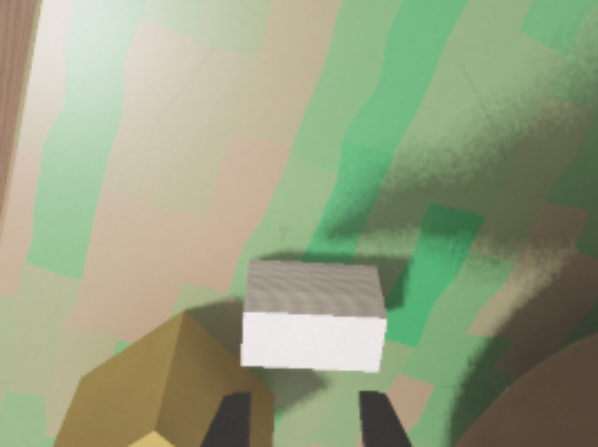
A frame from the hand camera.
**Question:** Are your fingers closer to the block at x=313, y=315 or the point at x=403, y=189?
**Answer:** It's the block at x=313, y=315.

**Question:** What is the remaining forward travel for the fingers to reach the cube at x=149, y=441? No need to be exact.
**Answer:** 7 mm from the fingertips.

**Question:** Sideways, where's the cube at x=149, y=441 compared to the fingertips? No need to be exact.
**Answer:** From here, 40 mm to the left.

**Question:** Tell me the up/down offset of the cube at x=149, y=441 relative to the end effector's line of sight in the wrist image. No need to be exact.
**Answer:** Roughly 24 mm down.

